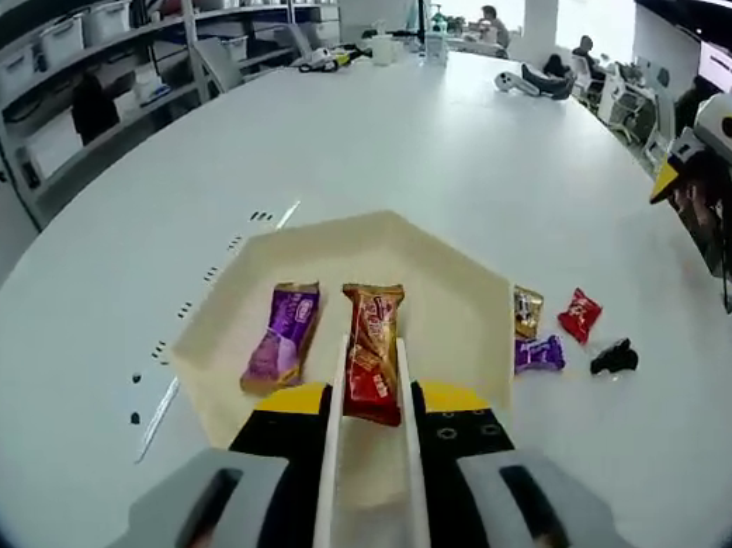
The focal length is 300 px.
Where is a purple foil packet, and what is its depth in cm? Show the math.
Pixel: (281, 335)
Endpoints: (265, 332), (308, 347)
Span in the image = √((308 − 265)² + (347 − 332)²) = 46 px
Physical span ≈ 2.7 cm
Depth = focal length × physical span / span in the image = 300 × 2.7 / 46 = 17.6 cm
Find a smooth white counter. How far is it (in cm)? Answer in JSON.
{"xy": [448, 141], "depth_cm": 40.5}
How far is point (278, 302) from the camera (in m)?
0.186
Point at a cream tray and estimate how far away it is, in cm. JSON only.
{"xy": [455, 284], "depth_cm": 19.9}
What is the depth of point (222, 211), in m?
0.303
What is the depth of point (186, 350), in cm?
15.2
